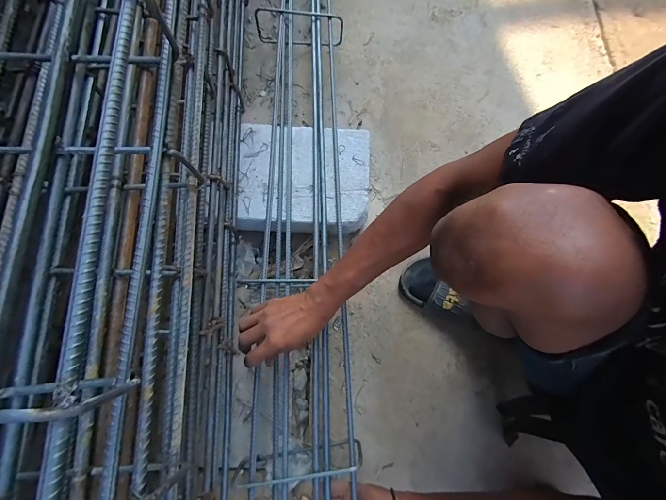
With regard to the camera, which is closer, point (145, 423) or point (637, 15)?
point (145, 423)

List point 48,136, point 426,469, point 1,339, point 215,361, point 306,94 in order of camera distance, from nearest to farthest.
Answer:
1. point 1,339
2. point 48,136
3. point 215,361
4. point 426,469
5. point 306,94

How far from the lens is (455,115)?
67.0cm

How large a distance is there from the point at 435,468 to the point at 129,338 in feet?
1.773

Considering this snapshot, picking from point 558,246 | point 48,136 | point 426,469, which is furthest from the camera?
point 426,469

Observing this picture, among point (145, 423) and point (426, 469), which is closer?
point (145, 423)

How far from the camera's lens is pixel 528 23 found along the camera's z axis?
0.726 metres

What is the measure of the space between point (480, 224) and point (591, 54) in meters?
0.845

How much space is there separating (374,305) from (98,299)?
42.8cm

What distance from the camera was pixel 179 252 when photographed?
12.34 inches

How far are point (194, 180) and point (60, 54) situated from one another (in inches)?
5.58

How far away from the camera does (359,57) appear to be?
2.314 ft

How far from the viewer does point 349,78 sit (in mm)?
691

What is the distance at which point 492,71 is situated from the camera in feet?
2.291

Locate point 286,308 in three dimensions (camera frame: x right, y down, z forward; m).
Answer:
(-0.065, 0.081, 0.415)

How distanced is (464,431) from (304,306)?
0.377 meters

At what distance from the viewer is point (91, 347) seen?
0.262 meters

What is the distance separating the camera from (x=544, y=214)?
0.592ft

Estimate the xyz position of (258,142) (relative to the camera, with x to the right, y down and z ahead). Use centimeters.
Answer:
(-14.4, -20.6, 57.0)

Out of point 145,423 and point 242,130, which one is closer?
point 145,423

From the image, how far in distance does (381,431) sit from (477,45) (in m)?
0.879

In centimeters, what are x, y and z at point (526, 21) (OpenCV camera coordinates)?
(47.6, -56.2, 72.8)

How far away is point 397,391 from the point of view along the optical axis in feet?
1.754
